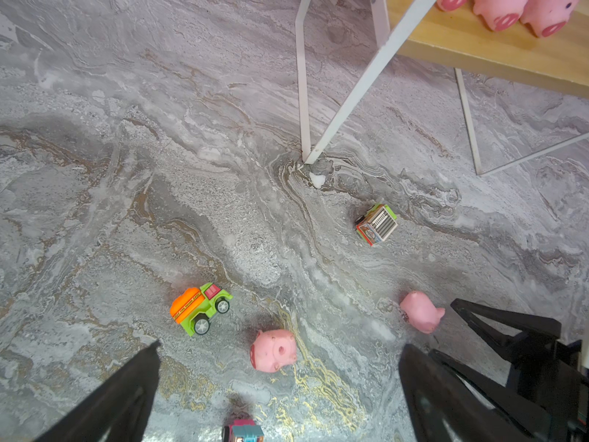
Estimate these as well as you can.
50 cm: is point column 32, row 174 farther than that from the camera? no
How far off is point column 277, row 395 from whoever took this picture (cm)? 24.2 cm
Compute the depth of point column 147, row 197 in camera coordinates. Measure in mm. 240 mm
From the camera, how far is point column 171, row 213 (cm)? 24.4 cm
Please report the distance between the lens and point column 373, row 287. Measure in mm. 300 mm
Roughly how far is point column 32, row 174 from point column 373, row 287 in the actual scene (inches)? 14.3 in
